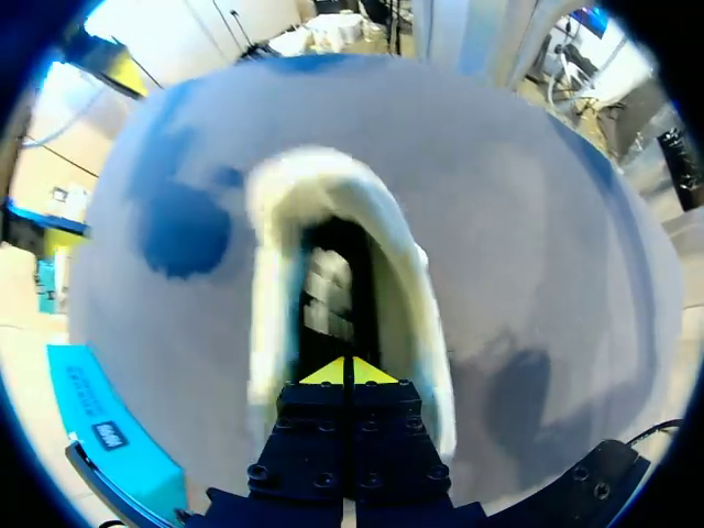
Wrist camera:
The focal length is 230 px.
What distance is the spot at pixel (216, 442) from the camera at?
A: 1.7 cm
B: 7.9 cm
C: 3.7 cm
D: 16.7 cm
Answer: D
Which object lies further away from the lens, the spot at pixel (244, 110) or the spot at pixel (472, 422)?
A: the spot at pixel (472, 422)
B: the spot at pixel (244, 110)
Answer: B
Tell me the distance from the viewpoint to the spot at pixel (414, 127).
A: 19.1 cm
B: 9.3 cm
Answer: A
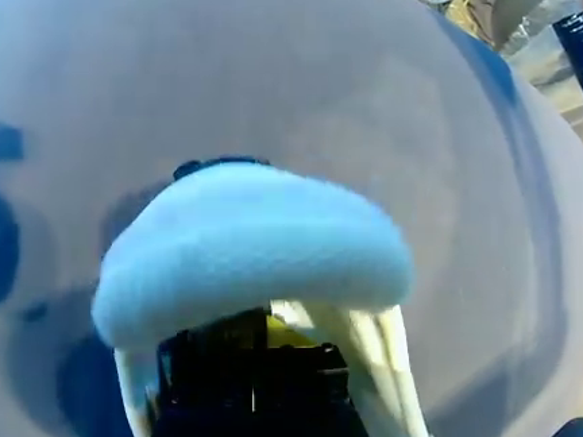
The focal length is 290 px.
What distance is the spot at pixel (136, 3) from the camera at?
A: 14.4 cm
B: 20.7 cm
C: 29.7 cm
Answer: A
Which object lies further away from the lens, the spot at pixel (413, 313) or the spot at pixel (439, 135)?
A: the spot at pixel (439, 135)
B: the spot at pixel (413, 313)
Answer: A
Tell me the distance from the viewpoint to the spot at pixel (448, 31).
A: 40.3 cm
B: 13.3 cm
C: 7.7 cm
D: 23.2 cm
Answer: D
